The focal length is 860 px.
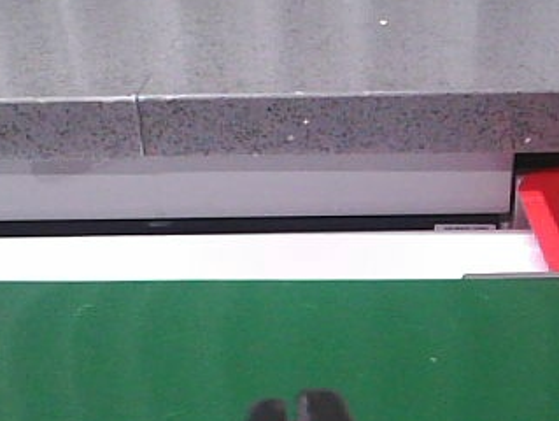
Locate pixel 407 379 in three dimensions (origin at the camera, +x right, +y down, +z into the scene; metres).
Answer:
(0.044, 0.058, 0.297)

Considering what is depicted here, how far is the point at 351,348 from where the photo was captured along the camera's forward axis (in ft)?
1.036

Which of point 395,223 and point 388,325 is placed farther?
point 395,223

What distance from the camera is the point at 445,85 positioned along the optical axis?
497 millimetres

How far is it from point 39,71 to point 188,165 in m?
0.120

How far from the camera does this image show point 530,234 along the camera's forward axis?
52.9 centimetres

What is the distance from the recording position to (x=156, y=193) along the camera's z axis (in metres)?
0.547

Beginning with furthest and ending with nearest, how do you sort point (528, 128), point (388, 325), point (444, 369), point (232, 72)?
point (232, 72), point (528, 128), point (388, 325), point (444, 369)

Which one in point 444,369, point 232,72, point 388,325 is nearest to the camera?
point 444,369

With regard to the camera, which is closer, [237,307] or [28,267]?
[237,307]

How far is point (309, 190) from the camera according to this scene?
1.772ft

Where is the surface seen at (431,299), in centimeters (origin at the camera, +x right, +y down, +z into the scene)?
(6.1, 3.5, 34.3)

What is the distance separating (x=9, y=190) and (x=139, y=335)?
25.6 centimetres

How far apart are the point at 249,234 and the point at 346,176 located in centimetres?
7.4

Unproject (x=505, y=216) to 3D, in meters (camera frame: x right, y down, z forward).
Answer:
(0.142, 0.004, 0.542)

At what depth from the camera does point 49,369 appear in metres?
0.314

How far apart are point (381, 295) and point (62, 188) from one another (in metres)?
0.273

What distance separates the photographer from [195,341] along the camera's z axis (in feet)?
1.068

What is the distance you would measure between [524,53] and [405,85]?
98 mm

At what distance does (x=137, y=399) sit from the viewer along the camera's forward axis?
29.6 centimetres

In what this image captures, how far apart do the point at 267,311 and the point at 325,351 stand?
0.036 metres

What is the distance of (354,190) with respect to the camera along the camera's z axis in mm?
538

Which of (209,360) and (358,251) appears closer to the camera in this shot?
(209,360)
